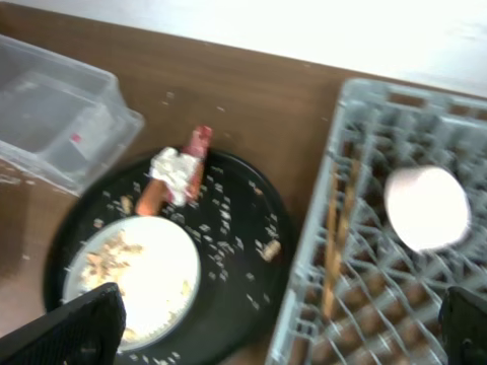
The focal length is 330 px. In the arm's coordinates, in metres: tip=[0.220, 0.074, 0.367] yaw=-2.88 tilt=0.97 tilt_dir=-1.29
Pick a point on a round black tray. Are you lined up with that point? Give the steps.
Round black tray: at (233, 310)
Spot straight below the gripper: (285, 361)
Offset right in the picture: about -0.071 m
Offset up in the picture: about 0.061 m
Picture right, in the arm's axes = (cos(yaw), sin(yaw)) = (cos(-2.88), sin(-2.88)) = (-0.966, -0.259)
Picture up, in the arm's axes = (-sin(yaw), cos(yaw)) = (0.259, -0.966)
Move = offset right * picture right + offset up * picture up = -0.071 * (-0.966, -0.259) + 0.061 * (0.259, -0.966) = (0.084, -0.041) m
Target = tip + move = (0.220, 0.074) + (0.084, -0.041) = (0.304, 0.033) m
Length of the move = sqrt(0.084^2 + (-0.041)^2) = 0.093 m
Lined up (within 0.02 m)? 0.093 >= 0.02, so no
